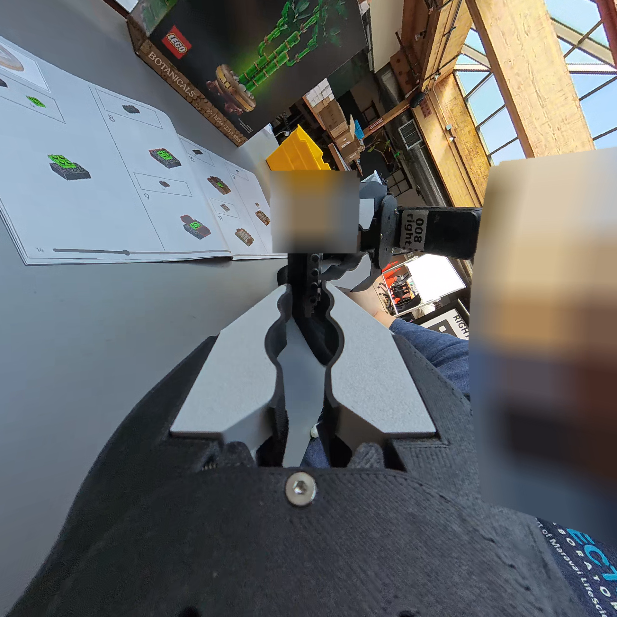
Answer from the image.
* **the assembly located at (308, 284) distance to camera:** 14.4 cm
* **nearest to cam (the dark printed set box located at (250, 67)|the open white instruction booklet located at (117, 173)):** The open white instruction booklet
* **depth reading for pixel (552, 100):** 322.7 cm
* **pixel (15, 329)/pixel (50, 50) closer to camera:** Pixel (15, 329)
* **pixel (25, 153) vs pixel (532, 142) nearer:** Pixel (25, 153)
